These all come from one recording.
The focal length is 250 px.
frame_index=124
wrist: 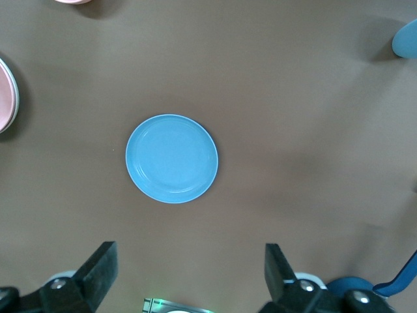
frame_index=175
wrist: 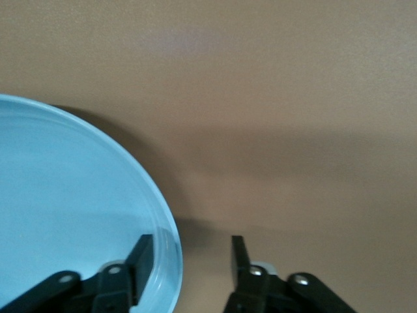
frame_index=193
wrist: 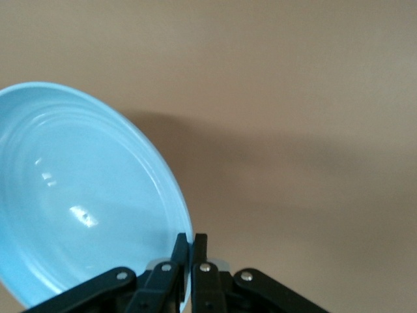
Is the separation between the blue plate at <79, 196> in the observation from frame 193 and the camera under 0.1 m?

No.

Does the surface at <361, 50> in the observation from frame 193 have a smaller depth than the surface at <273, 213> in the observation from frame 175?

No.

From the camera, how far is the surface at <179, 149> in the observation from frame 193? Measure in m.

0.266 m.

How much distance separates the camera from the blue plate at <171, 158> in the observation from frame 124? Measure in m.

0.555 m.

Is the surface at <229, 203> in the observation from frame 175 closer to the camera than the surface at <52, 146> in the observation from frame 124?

Yes.

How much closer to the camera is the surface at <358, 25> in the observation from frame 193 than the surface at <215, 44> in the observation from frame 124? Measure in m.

0.264 m.

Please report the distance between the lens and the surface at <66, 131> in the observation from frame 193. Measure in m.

0.158 m.

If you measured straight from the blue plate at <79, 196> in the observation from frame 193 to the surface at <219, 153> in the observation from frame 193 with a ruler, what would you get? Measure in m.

0.142 m.

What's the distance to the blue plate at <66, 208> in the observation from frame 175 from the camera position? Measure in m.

0.168 m.

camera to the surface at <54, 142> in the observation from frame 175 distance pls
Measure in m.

0.155 m.

